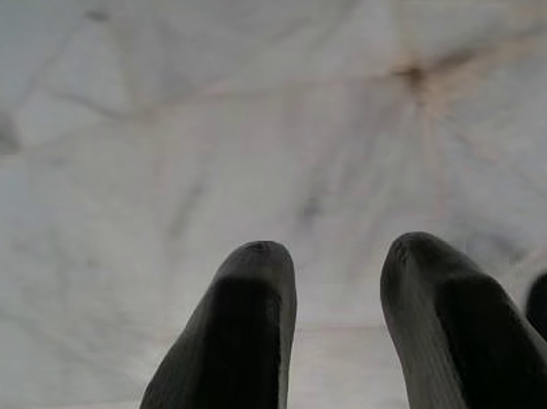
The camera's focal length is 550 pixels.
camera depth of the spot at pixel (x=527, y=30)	26.4 inches
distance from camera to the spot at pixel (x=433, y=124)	27.1 inches
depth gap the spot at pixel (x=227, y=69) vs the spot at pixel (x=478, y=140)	5.4 inches
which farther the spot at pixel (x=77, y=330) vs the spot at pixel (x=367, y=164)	The spot at pixel (x=77, y=330)
